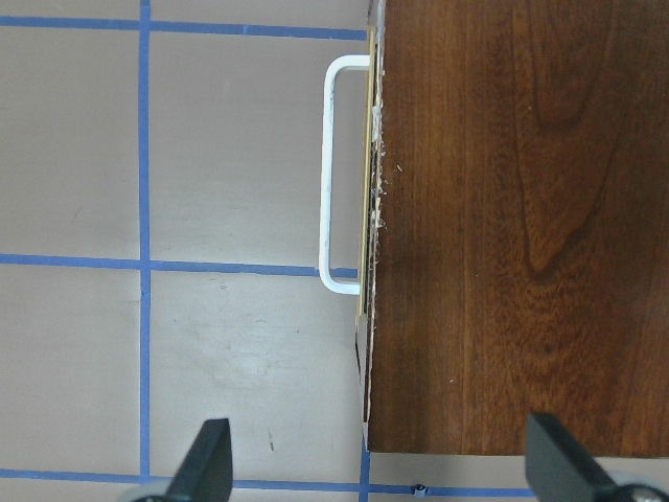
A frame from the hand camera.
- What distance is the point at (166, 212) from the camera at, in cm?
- 50.2 cm
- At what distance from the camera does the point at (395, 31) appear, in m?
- 0.280 m
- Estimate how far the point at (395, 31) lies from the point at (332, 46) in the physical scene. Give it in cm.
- 22.4 cm
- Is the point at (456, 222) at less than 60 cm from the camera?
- Yes
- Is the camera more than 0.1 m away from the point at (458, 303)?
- Yes
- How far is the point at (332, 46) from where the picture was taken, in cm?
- 48.5 cm
